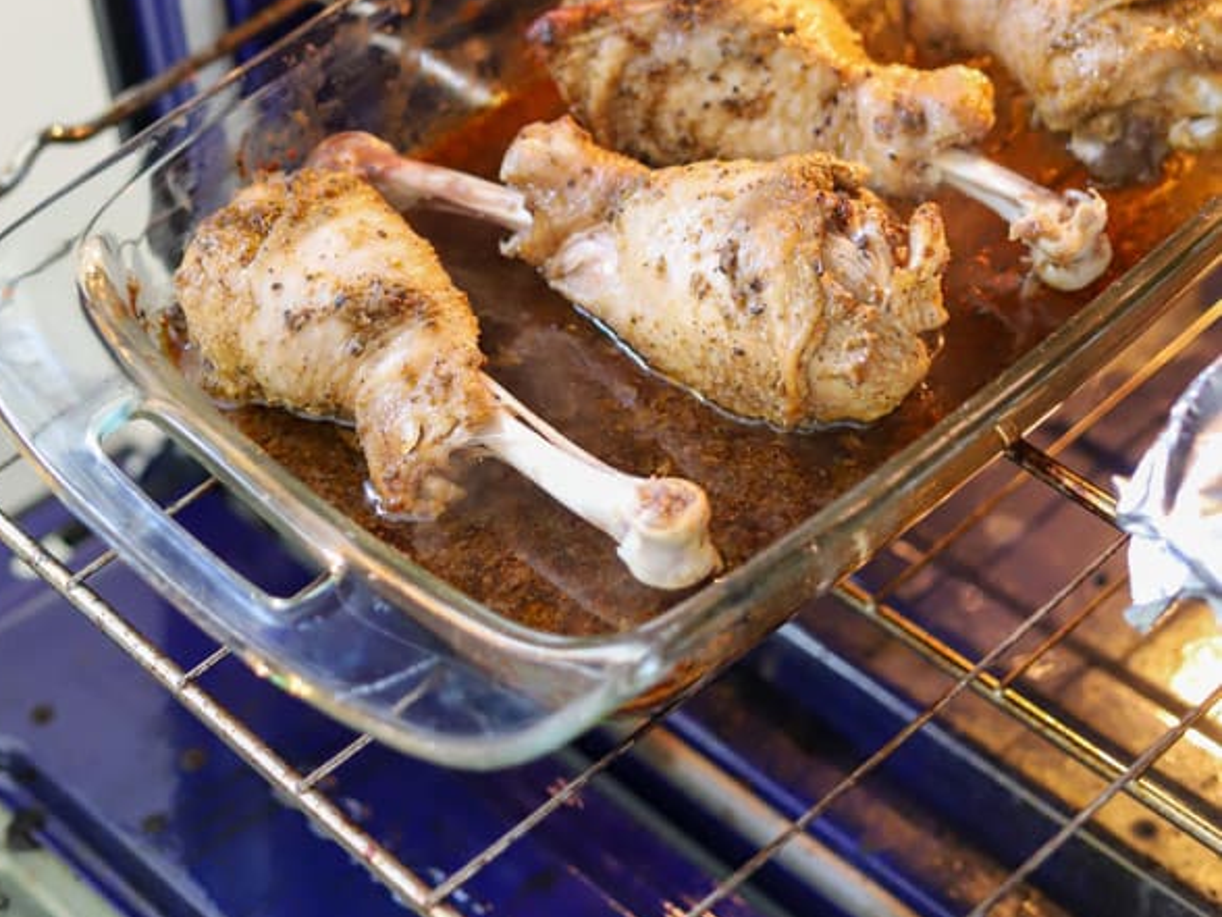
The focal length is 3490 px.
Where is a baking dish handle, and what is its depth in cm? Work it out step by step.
Pixel: (314, 616)
Edges: (34, 446), (543, 749)
Size in the image = √((543 − 34)² + (749 − 446)²) = 592 px
True size ≈ 16.8 cm
Depth = focal length × true size / size in the image = 3490 × 16.8 / 592 = 99.0 cm
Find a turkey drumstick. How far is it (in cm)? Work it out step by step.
Pixel: (711, 263)
Edges: (329, 140), (930, 335)
Size in the image = √((930 − 329)² + (335 − 140)²) = 632 px
True size ≈ 19.3 cm
Depth = focal length × true size / size in the image = 3490 × 19.3 / 632 = 106.6 cm
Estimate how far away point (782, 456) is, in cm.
107.3
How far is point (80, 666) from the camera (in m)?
1.26
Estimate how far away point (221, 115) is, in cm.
115.5
